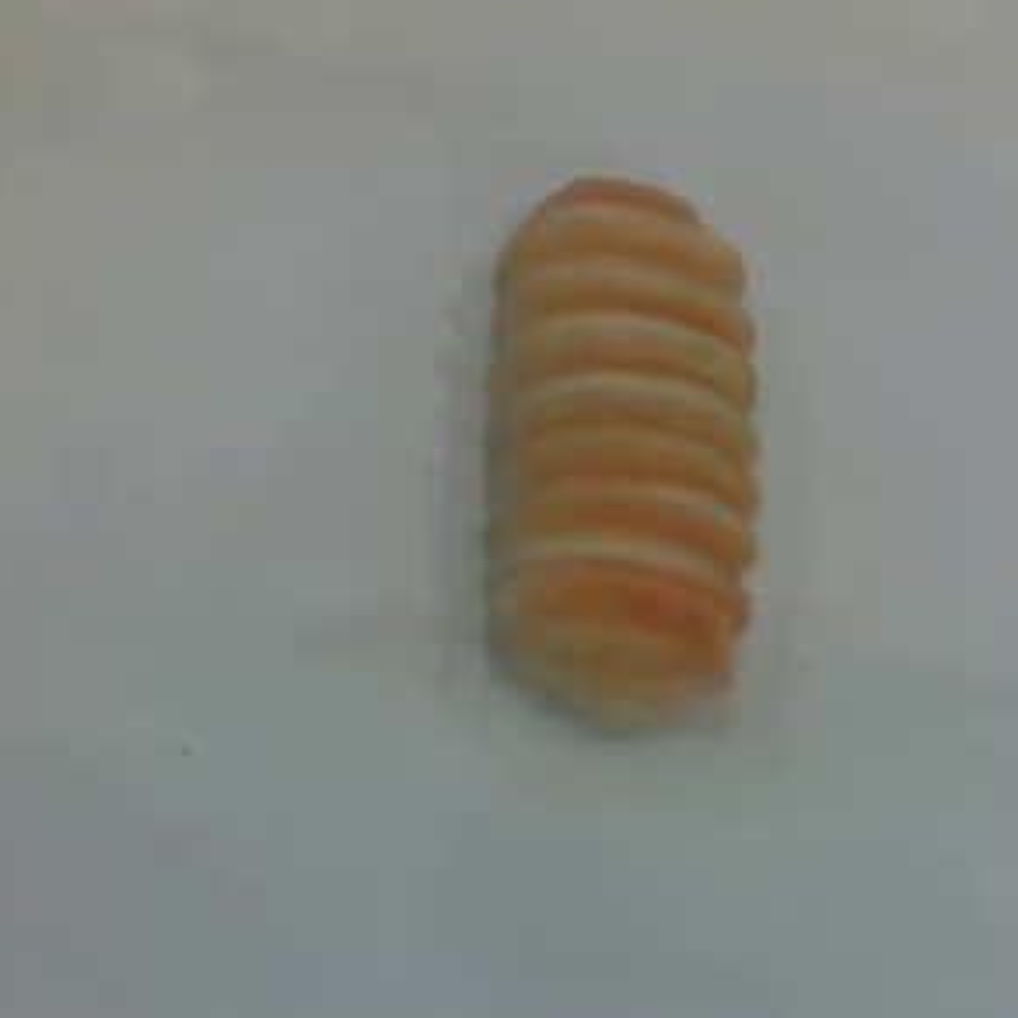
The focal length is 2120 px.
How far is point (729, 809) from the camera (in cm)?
48.4
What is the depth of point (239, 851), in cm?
47.1
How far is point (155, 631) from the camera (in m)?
0.499
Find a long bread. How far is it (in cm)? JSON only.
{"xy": [624, 449], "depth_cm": 47.9}
